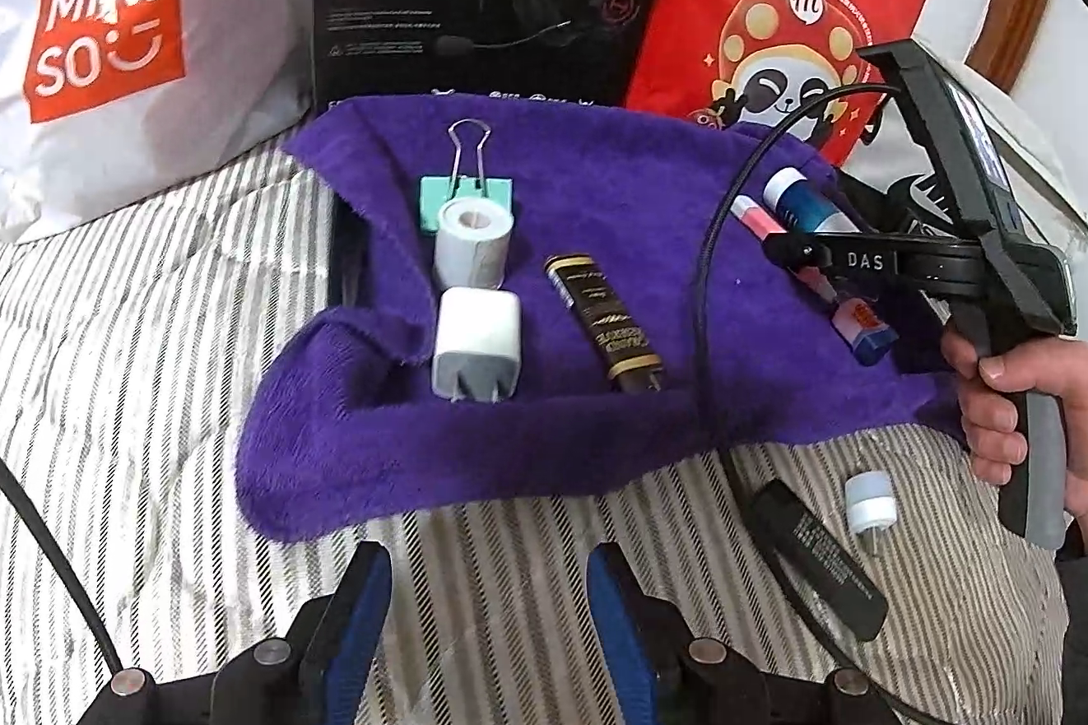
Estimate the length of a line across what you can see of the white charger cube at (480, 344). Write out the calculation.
Actual span ≈ 2.6 cm
Opposite edges: (436, 342), (520, 347)
Span in pixels = √((520 - 436)² + (347 - 342)²) = 84 px
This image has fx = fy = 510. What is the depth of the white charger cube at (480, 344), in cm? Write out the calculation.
Distance = focal length · actual span / span in pixels = 510 · 2.6 / 84 = 15.8 cm
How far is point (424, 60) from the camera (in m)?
0.244
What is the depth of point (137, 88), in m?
0.150
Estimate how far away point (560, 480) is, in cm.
15.8
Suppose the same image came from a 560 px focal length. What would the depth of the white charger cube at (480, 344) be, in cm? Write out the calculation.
Distance = focal length · actual span / span in pixels = 560 · 2.6 / 84 = 17.3 cm
